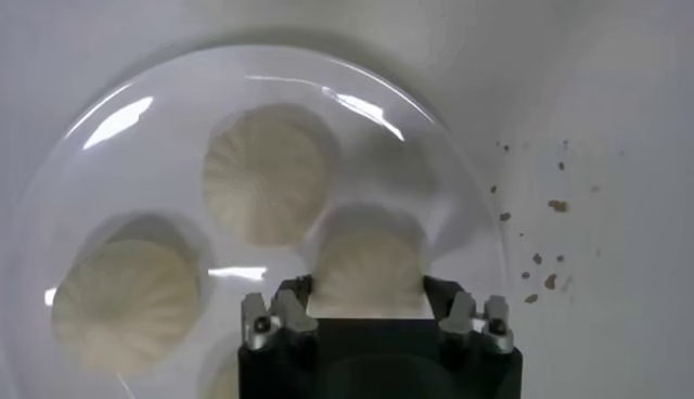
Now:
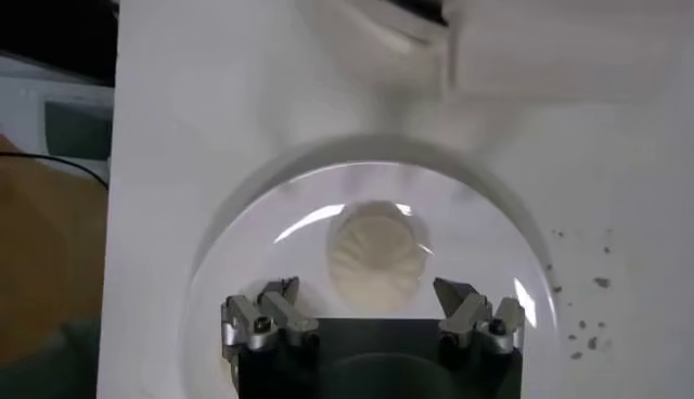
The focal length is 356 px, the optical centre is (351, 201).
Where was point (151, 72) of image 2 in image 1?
out of view
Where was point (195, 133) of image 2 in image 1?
[32, 25]
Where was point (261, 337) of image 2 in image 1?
on the gripper
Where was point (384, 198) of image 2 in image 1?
[278, 101]
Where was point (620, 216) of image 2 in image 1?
[577, 124]
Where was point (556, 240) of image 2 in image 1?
[501, 155]
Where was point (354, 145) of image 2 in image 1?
[242, 40]
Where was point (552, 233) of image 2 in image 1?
[496, 147]
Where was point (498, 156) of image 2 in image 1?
[424, 52]
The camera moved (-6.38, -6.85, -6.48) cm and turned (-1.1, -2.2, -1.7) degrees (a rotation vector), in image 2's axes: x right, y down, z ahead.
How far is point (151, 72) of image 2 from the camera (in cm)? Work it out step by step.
Same point in image 1: out of view, so can't triangulate
Estimated depth ≈ 30.0 cm
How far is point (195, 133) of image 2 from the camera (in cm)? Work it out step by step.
Same point in image 1: (32, 25)
Lens distortion: small
Corrected for the turn = (32, 25) rotated by (1.1, 2.2, 1.7) degrees = (58, 13)
Shift in x = 58 − 195 = -137 px
Pixels from centre = 58 − 351 = -293 px
Depth = (focal length × move right − pixels from centre × move ahead) ÷ shift = (356 × (-6.38) − (-293) × (-6.48)) ÷ (-137) = (-2271.28 − 1898.64) ÷ (-137) = -4169.92 ÷ (-137) = 30.4 cm
